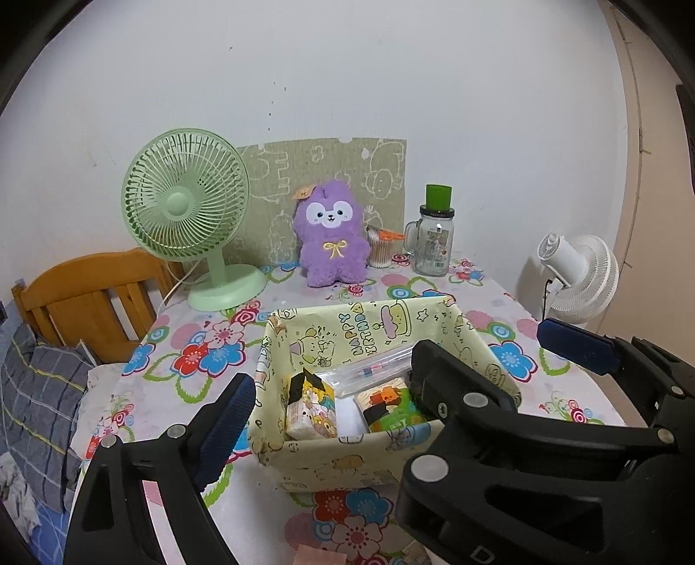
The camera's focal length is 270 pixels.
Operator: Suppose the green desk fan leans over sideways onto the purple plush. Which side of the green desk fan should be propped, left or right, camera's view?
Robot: Right.
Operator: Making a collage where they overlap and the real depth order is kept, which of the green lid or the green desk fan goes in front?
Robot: The green desk fan.
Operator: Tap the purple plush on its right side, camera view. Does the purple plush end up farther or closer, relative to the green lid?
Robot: Farther.
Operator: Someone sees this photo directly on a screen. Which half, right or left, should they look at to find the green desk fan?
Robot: Left.
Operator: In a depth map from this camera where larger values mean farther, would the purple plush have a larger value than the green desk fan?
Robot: Yes.
